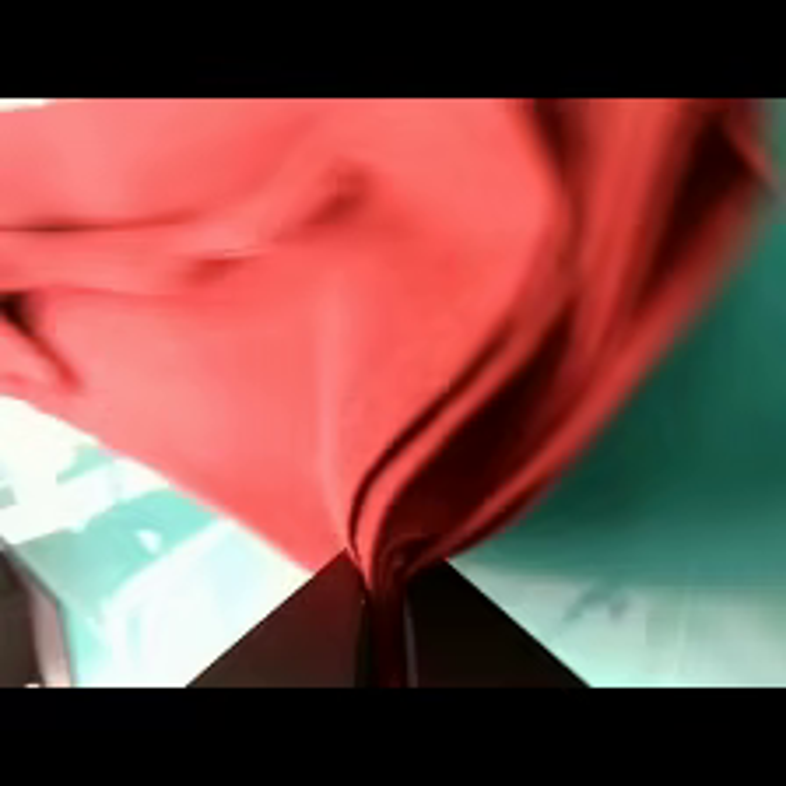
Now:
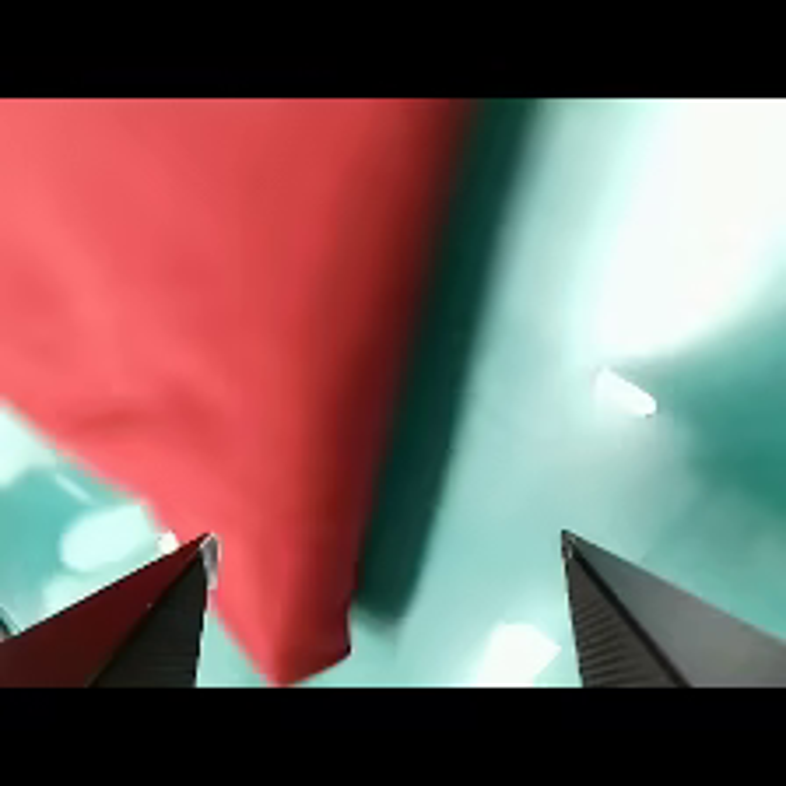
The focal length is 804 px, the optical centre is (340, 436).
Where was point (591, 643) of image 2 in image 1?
on the gripper
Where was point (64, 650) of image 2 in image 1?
on the gripper
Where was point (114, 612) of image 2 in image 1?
on the gripper
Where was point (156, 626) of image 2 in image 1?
on the gripper
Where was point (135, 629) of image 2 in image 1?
on the gripper
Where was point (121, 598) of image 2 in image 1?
on the gripper
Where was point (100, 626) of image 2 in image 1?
on the gripper
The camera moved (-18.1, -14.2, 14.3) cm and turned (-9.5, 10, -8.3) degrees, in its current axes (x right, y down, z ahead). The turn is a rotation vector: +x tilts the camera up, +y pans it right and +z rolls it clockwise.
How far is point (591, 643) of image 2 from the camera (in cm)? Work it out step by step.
Match in image 1: it moves with the camera, so can't triangulate
Depth by eye ≈ 15.2 cm
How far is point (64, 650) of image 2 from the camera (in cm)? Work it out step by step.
Match in image 1: it moves with the camera, so can't triangulate
Depth by eye ≈ 11.3 cm
